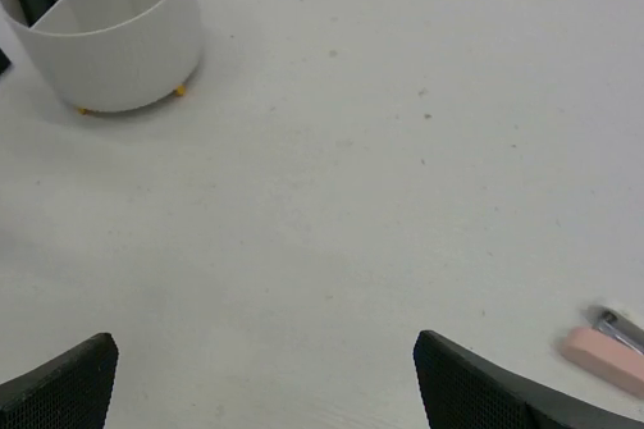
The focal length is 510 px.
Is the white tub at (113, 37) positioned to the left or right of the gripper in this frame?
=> left
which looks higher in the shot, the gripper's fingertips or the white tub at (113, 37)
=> the white tub at (113, 37)
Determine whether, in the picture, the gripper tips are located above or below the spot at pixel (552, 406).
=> above
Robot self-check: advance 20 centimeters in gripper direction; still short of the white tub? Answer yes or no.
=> yes
